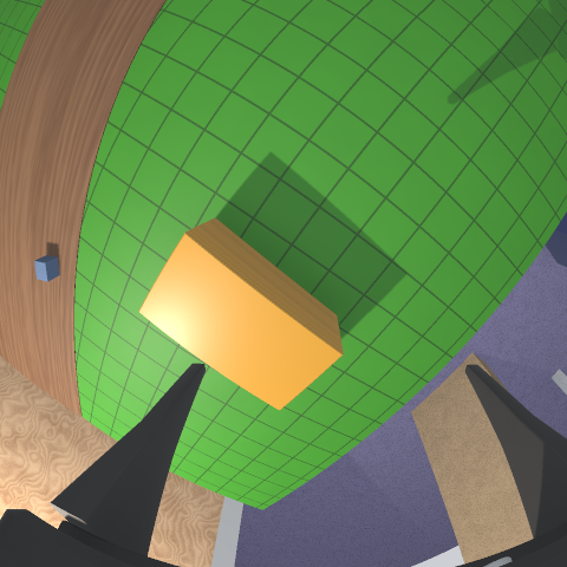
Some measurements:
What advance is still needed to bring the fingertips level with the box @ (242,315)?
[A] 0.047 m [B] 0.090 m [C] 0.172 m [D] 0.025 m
B

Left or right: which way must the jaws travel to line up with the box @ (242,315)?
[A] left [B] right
A

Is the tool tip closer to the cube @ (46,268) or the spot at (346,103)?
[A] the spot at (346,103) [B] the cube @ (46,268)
A

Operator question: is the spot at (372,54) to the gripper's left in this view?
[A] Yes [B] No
B

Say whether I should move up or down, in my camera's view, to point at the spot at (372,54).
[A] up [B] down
A

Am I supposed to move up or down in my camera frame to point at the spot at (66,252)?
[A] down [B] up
B

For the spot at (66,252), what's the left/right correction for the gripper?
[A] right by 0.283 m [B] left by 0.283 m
B

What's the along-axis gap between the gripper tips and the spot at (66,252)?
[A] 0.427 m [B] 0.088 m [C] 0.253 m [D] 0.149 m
D

